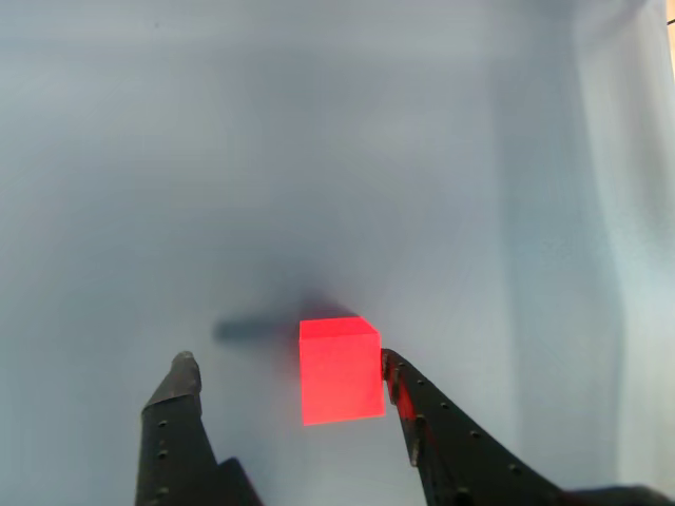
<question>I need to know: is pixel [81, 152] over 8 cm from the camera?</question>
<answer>yes</answer>
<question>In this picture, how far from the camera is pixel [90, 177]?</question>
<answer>13.2 cm</answer>
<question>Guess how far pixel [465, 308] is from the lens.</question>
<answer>15.8 cm</answer>
